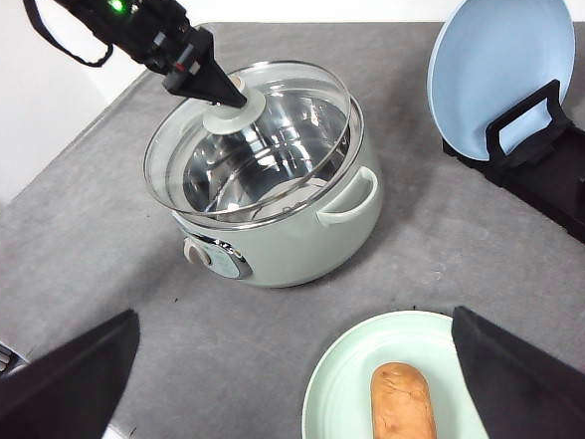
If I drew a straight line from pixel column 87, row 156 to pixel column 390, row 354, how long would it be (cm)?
About 69.2 cm apart.
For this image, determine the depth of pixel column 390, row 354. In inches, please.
Around 17.6 in.
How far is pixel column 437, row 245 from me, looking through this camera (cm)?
Estimated at 51.6 cm.
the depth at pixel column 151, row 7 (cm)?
Depth: 39.3 cm.
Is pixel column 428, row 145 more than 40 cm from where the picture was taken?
yes
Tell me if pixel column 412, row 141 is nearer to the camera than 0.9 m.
yes
